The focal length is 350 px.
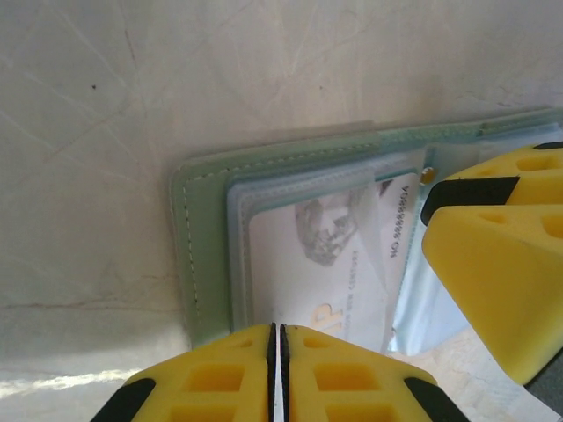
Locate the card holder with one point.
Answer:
[204, 237]

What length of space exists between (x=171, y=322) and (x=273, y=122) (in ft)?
0.192

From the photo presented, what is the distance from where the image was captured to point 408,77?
0.096 meters

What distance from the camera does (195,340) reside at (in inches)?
3.81

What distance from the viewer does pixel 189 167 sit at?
7.5 centimetres

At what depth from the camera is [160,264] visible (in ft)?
0.273

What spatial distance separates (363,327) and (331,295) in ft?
0.084

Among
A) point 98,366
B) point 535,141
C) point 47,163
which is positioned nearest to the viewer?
point 47,163

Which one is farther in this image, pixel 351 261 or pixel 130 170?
pixel 351 261

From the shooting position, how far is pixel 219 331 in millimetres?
98

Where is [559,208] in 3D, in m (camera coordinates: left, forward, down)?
(-0.065, 0.079, -0.001)

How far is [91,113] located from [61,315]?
1.80 inches

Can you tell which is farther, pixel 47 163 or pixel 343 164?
pixel 343 164

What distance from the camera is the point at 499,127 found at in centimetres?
12.5

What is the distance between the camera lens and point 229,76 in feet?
0.236

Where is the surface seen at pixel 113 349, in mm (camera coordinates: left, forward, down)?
(42, 87, 35)

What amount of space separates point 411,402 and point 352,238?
0.051 meters

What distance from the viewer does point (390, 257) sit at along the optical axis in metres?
0.113

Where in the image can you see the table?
(132, 88)
